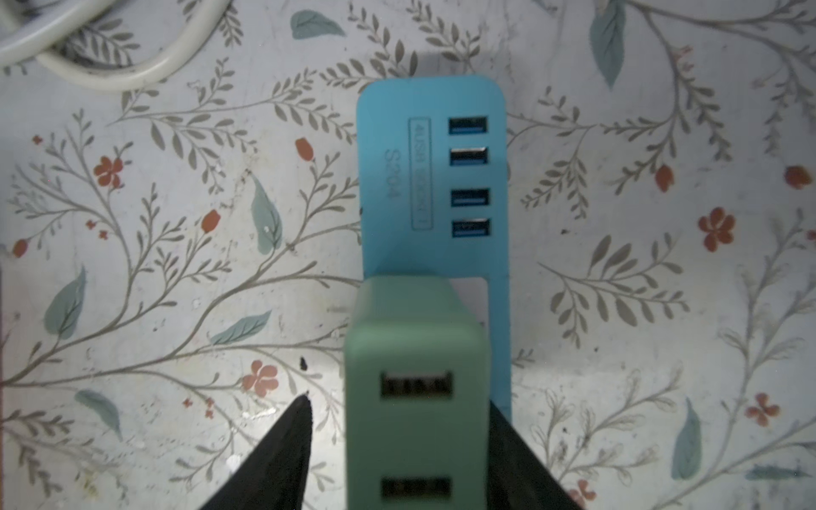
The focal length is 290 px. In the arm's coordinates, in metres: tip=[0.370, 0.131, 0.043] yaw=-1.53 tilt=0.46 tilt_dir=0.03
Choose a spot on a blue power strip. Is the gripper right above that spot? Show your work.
Blue power strip: at (432, 124)
Spot straight below the gripper: (396, 413)
Gap right in the picture ~ 0.011 m
Gap up in the picture ~ 0.090 m
Picture right, in the arm's axes = (cos(yaw), sin(yaw)) = (cos(-1.53), sin(-1.53)) = (0.041, -0.999)
Picture up, in the arm's axes = (-sin(yaw), cos(yaw)) = (0.999, 0.041)
Move = gap right * picture right + gap up * picture up = 0.011 * (0.041, -0.999) + 0.090 * (0.999, 0.041) = (0.090, -0.007) m
New position = tip + move = (0.370, 0.131) + (0.090, -0.007) = (0.460, 0.124) m
Distance to move = sqrt(0.090**2 + (-0.007)**2) = 0.090 m
Lined up (within 0.02 m)? 0.090 >= 0.02, so no
